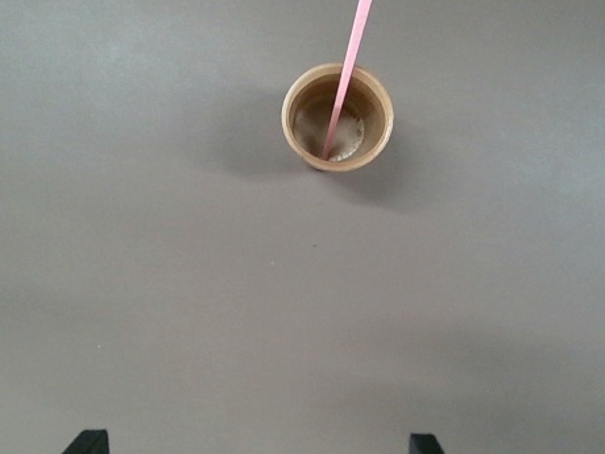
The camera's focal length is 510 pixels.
In the actual world, the spot at column 570, row 371 is how far from the spot at column 233, row 425? (in millimeters) 371
What's the 3D distance the spot at column 380, row 227 to the spot at column 564, row 326? (in millimeters) 224
Checking: how far is the spot at column 380, row 227 from my camera right now? (in millimeters) 525
What depth does the camera see the spot at column 570, row 371 at? (in millimeters) 540
